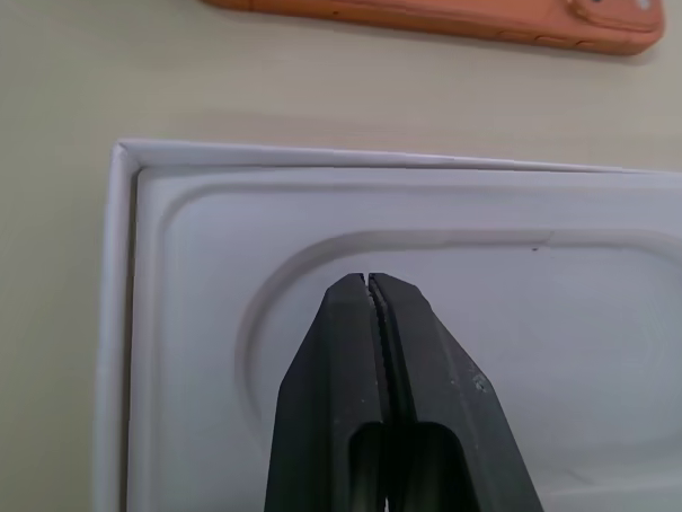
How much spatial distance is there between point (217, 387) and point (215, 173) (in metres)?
0.05

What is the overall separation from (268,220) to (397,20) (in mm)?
84

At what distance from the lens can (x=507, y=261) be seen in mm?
113

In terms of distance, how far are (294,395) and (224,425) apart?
0.102 feet

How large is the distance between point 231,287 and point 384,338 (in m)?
0.04

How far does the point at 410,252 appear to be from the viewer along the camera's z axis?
0.358ft

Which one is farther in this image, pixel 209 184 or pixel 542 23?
pixel 542 23

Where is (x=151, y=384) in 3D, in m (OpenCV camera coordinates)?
(-0.037, 0.025, 0.085)

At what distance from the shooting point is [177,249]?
9.3 cm

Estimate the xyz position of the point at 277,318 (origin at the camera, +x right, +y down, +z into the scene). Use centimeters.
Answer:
(-1.4, 1.4, 9.7)

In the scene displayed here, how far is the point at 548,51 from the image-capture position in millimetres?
162

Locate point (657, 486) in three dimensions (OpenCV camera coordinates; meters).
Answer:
(0.072, 0.053, 0.102)

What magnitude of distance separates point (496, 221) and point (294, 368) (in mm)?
71

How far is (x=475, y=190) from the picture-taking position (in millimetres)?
117

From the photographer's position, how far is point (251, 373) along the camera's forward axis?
0.09m

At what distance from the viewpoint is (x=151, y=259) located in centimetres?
9.2

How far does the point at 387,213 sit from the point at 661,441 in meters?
0.09

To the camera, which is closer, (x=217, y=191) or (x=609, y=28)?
(x=217, y=191)

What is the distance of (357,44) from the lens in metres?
0.14

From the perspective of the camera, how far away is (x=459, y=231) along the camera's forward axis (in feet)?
0.37
